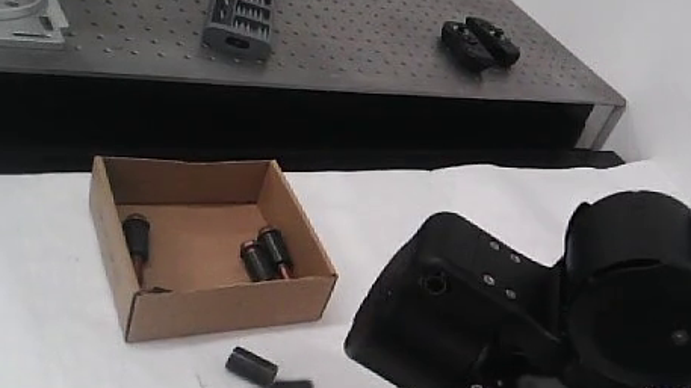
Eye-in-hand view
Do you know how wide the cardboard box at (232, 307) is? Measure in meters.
about 0.157 m
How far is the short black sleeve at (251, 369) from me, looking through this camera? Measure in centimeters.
about 52.2 cm
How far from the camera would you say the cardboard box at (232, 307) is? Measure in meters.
about 0.532 m
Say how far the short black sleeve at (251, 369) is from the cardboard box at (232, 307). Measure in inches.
about 1.8 in
